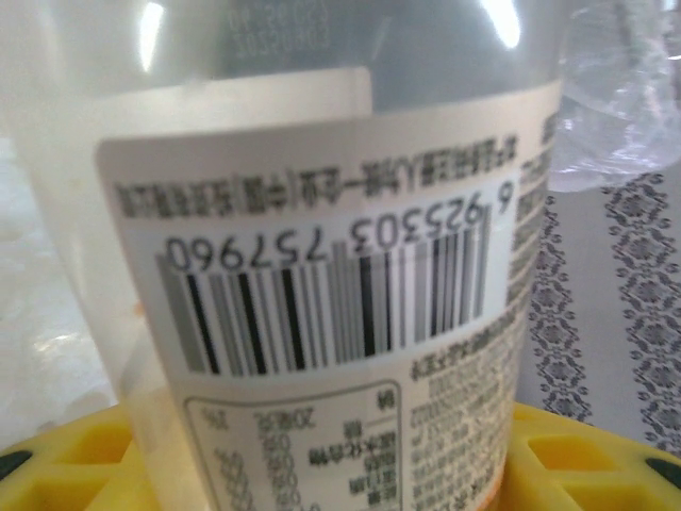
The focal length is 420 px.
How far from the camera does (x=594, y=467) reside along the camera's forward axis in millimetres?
70

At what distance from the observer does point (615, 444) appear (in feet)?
0.222

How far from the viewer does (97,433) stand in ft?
0.236

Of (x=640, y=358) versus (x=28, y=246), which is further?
(x=640, y=358)

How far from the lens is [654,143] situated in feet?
0.671

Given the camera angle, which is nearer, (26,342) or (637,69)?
(637,69)

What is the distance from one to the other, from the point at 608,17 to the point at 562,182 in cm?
11.3

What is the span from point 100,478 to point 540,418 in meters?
0.073

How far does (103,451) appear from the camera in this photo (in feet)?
0.241

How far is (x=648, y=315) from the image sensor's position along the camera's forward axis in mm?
571

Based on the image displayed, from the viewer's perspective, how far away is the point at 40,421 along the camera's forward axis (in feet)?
0.783

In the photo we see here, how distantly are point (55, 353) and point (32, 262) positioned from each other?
0.184 feet

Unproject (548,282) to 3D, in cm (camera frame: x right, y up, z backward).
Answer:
(33.7, -3.7, -65.3)

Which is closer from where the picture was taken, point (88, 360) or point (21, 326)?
point (21, 326)

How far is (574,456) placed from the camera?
0.235 ft

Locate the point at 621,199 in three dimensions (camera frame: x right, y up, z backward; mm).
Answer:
(398, 82, -572)

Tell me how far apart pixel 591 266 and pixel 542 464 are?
2.111ft
